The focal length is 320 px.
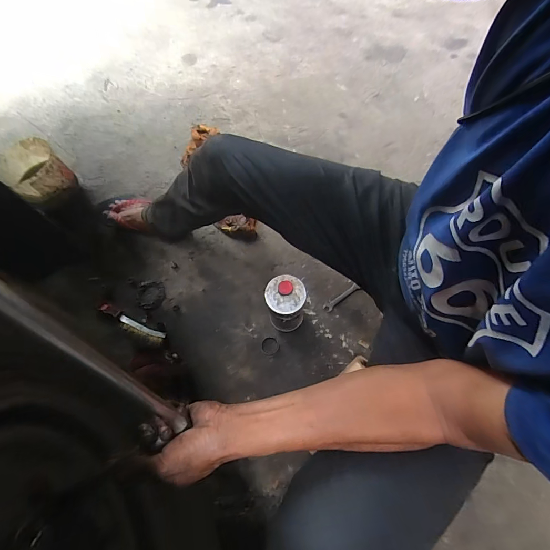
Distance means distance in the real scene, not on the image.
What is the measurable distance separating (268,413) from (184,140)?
3.188ft

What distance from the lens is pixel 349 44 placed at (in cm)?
120.3

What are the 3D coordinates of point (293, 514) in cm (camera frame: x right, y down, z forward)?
(1.8, 23.7, 31.6)

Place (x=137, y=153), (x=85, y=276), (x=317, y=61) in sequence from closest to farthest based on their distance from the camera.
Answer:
(x=85, y=276)
(x=137, y=153)
(x=317, y=61)

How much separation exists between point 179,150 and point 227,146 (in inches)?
24.03

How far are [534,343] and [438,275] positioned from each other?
0.305 feet

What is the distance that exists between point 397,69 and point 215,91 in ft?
2.155

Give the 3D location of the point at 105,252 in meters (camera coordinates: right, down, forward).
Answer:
(-0.475, -0.064, 0.897)

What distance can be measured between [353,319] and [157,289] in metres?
0.524

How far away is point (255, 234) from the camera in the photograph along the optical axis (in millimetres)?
914

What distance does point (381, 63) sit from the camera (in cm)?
116.2

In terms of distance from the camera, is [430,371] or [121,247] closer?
[430,371]

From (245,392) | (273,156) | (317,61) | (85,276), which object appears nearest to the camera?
(273,156)

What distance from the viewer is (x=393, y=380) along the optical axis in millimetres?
349

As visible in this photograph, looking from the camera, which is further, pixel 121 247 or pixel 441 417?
pixel 121 247

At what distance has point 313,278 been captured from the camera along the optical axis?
33.87 inches

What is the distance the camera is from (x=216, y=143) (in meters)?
0.514

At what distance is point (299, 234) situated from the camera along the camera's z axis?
0.553m

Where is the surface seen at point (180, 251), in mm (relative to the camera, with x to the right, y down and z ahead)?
(-269, -67, 908)

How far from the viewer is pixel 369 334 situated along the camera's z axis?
0.796 m

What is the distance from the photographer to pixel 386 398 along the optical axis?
33.7cm

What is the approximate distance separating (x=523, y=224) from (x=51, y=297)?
0.908m

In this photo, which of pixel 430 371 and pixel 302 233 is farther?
pixel 302 233
